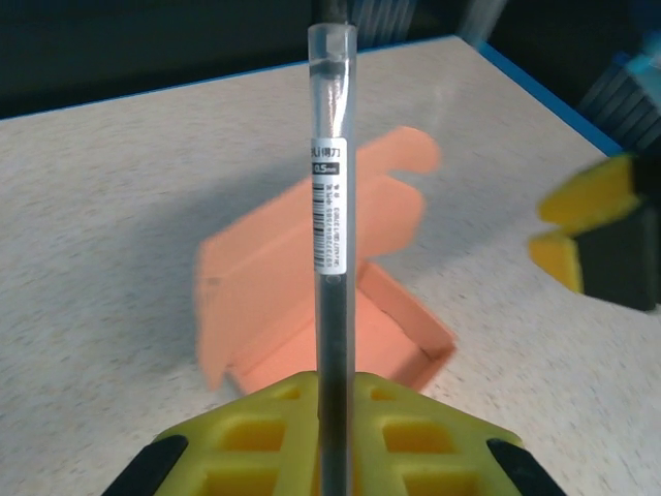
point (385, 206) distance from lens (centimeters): 29.9
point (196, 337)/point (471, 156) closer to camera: point (196, 337)
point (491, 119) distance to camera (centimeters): 60.4
